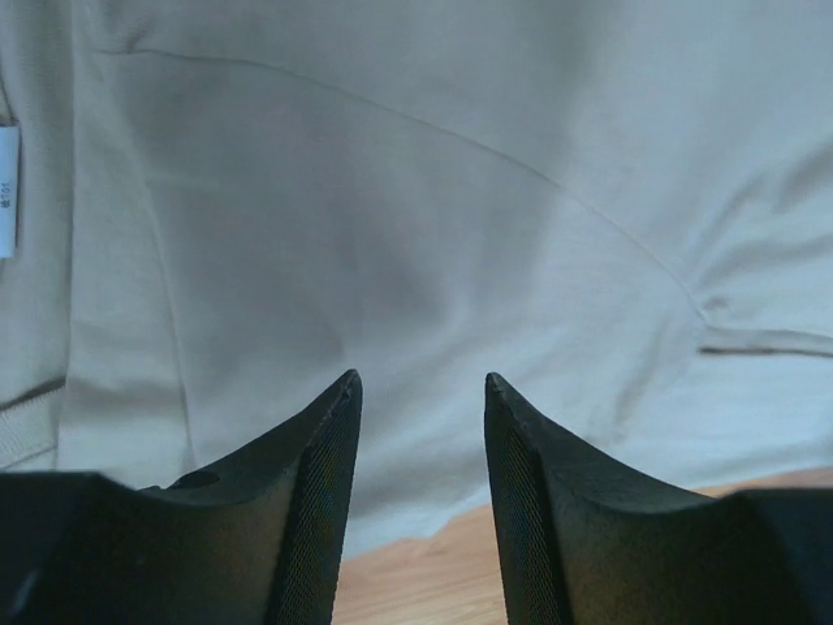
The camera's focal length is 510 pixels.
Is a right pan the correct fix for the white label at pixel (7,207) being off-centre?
No.
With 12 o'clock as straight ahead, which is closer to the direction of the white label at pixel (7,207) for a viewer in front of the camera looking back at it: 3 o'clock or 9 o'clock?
3 o'clock.
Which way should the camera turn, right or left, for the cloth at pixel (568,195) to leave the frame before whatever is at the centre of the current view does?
Left.
